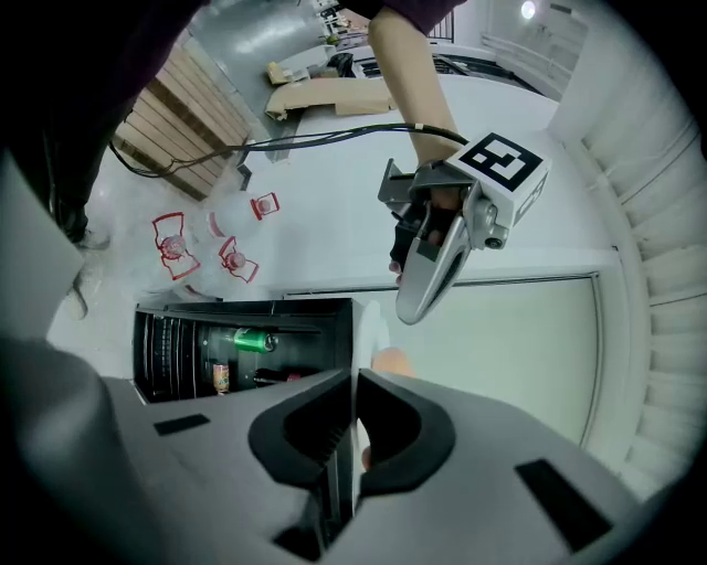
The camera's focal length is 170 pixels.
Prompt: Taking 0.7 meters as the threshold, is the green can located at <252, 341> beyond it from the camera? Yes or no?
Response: no

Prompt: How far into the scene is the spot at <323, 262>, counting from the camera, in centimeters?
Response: 76.4 centimeters

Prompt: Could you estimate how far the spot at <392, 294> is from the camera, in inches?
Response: 31.9 inches

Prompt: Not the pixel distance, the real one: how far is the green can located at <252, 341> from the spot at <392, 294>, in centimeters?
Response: 62.9 centimeters

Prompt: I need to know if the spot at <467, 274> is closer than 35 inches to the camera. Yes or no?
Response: yes

